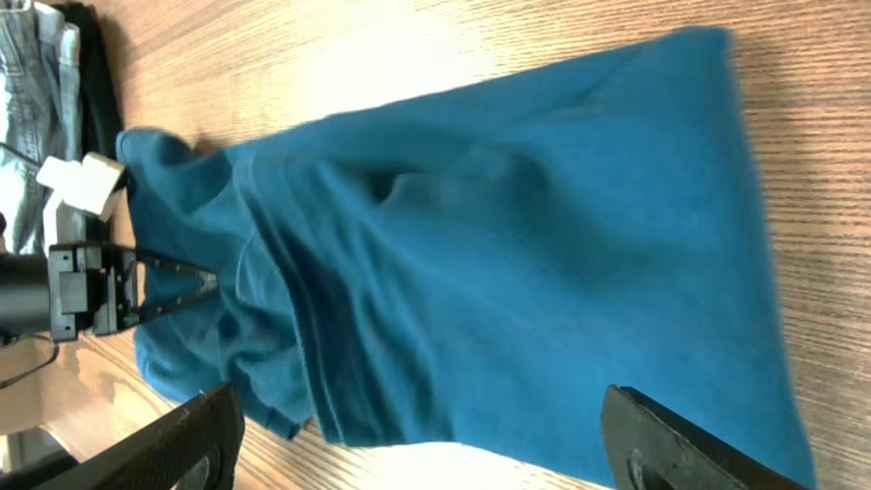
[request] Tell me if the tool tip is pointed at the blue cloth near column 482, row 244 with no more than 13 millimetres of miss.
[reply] No.
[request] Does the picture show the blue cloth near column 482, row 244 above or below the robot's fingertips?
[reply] Above.
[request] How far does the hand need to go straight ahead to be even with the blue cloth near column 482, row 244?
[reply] 116 millimetres.
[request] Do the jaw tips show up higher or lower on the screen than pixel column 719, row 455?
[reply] Higher.
